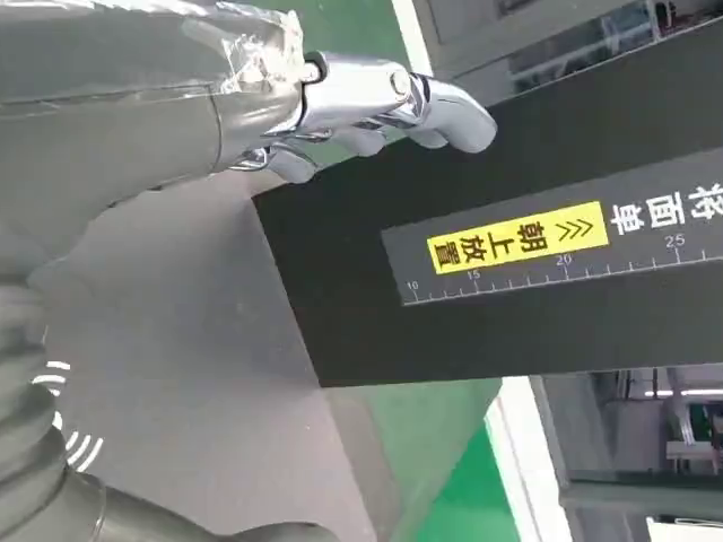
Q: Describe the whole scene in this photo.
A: A robotic hand with silver fingers and a grey arm reaches in from the left, beside a black panel marked with a ruler scale and Chinese text. Below the hand is a plain grey surface, and a green floor with white lines shows around it. Parts of what looks like an industrial workspace are visible along the right side.
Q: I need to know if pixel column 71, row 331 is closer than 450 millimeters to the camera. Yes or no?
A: yes
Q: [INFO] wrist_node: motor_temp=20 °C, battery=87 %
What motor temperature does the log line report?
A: 20 °C
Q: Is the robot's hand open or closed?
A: The hand looks open, with its fingers extended and slightly bent.
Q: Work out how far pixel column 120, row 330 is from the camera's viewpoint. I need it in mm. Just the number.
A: 248
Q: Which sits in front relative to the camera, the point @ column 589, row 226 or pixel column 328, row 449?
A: point @ column 589, row 226
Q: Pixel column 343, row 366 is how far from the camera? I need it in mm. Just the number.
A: 341
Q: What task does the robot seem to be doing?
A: It seems to be handling packages at a marked station, though no package is clearly in its grasp.
